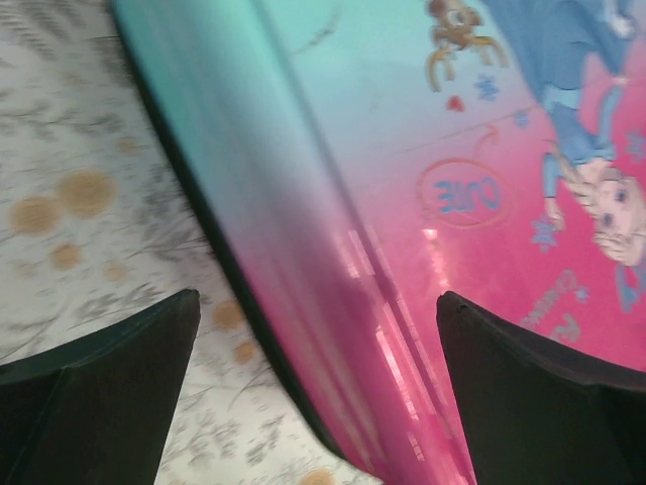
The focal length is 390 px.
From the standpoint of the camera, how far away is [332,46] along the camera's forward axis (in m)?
0.160

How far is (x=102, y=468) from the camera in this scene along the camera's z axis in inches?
3.38

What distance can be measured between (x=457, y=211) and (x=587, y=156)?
0.105 metres

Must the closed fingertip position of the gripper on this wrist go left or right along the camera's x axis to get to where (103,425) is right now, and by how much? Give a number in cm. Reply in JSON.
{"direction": "left", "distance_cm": 4.5}

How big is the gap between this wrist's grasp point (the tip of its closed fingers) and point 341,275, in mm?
18

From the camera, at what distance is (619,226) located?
0.232 m

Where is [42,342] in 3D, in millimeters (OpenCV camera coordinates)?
(-225, 75, 309)

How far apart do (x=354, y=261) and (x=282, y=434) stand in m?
0.293

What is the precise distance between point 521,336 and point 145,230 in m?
0.323

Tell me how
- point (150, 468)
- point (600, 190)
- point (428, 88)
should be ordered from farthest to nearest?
point (600, 190) > point (428, 88) > point (150, 468)

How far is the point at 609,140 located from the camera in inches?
9.16

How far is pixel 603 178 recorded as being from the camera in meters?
0.228

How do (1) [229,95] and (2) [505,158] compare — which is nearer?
(1) [229,95]

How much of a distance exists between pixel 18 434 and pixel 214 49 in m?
0.136

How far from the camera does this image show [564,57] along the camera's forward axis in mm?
220

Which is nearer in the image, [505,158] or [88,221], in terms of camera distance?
[505,158]

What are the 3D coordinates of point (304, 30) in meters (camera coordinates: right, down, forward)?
(-0.009, -0.086, 0.155)

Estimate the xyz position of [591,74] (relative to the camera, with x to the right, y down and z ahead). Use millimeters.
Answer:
(158, -103, 230)

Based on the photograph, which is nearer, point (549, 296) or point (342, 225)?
point (342, 225)

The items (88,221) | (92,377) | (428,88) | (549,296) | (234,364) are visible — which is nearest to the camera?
(92,377)

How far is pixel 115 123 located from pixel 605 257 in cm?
37.7

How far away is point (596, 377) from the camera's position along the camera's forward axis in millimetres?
69

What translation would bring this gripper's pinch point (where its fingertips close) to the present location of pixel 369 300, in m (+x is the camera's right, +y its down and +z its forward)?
(0.022, 0.003, 0.014)

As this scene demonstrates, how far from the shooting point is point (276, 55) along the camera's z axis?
150 mm

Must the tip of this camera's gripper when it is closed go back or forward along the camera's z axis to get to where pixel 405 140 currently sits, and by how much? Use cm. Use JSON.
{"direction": "forward", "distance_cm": 2.4}

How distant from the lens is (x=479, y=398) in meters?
0.108

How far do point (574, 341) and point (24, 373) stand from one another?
23.8 centimetres
